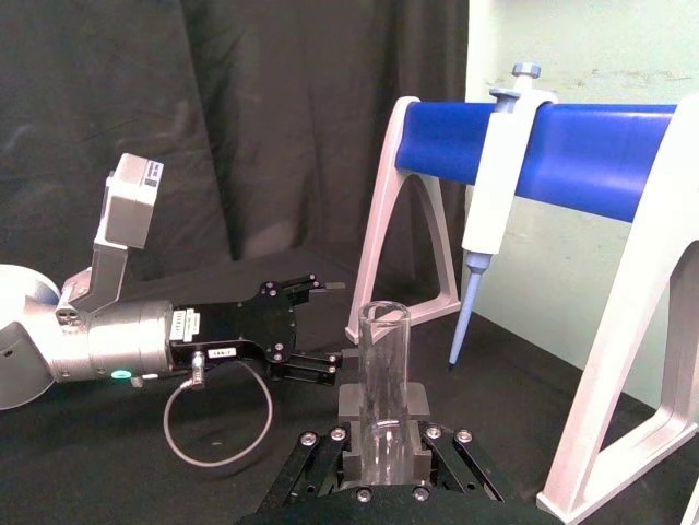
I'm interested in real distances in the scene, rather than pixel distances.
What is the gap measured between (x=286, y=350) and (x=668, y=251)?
25.5 cm

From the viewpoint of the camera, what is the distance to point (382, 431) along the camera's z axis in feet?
0.471

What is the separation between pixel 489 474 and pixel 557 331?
0.804 metres

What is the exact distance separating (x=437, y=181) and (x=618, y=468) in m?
0.323

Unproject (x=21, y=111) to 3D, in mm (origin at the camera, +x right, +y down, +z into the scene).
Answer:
(-433, -201, 563)

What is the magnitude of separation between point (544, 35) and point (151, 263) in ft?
2.436

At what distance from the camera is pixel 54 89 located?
1.869ft

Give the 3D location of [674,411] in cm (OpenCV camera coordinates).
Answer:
(27.0, 12.3, 35.4)

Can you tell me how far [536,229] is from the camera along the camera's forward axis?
2.658ft

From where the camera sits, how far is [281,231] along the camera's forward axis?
80.6cm

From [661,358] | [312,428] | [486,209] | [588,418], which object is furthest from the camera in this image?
[661,358]

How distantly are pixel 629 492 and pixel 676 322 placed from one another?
13.3 cm

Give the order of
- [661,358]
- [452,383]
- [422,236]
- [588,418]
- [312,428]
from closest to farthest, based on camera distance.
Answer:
[588,418], [312,428], [452,383], [661,358], [422,236]

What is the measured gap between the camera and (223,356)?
0.333m

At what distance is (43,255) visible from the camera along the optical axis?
632 mm

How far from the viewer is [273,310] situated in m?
0.359

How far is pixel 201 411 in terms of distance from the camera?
1.358ft

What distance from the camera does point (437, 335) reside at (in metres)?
0.537

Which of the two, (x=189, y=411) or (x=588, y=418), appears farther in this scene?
(x=189, y=411)

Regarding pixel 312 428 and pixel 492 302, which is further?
pixel 492 302

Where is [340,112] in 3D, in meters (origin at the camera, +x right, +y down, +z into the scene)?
(-0.016, -0.270, 0.767)

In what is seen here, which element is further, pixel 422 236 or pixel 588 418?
pixel 422 236

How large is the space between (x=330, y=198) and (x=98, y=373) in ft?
1.868
